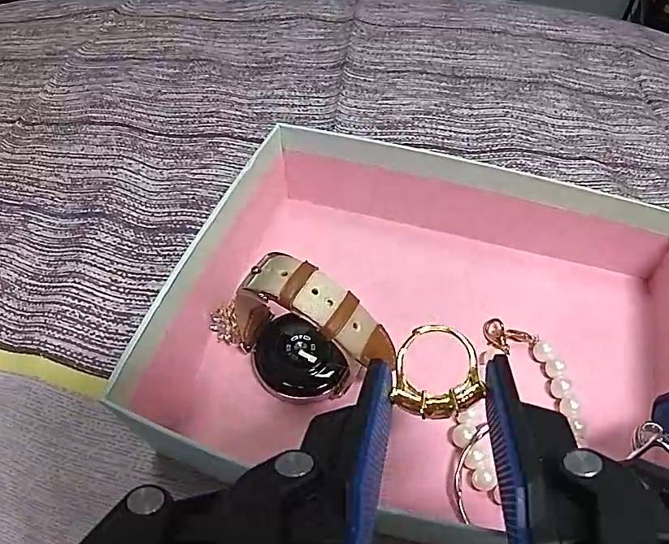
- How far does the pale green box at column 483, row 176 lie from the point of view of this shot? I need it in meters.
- Maybe 0.211 meters.
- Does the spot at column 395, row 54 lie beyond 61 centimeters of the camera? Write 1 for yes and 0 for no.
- 0
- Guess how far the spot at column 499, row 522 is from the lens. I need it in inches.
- 6.3 inches.
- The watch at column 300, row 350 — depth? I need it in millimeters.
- It's about 202 millimeters away.
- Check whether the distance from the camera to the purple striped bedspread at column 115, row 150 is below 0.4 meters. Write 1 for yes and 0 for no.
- 1
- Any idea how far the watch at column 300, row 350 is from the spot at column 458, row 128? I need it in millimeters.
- About 182 millimeters.
